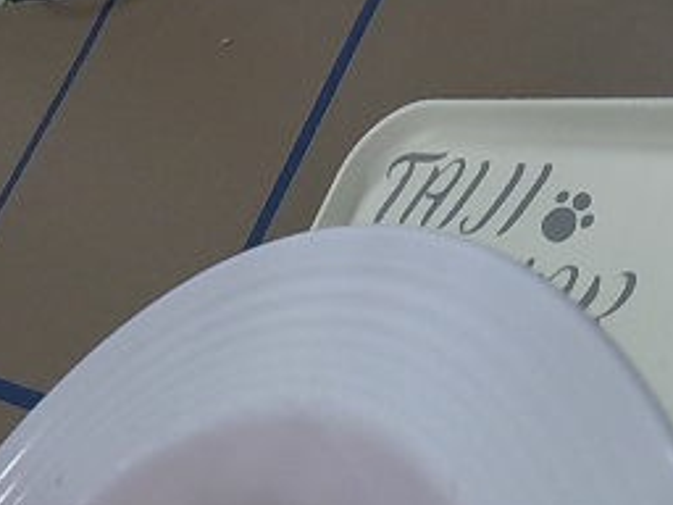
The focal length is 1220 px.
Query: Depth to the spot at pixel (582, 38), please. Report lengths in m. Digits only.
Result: 0.430
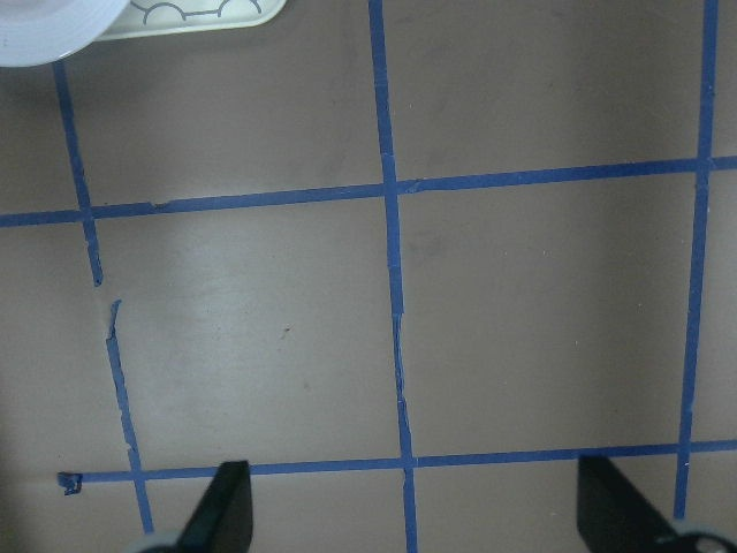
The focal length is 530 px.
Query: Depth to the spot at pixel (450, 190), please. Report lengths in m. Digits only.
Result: 0.414
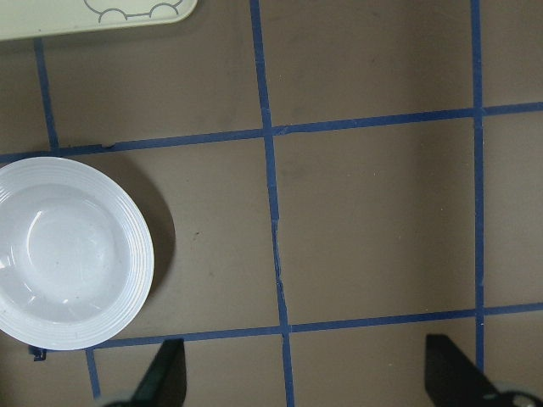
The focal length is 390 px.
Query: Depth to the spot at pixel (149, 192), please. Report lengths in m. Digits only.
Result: 0.459
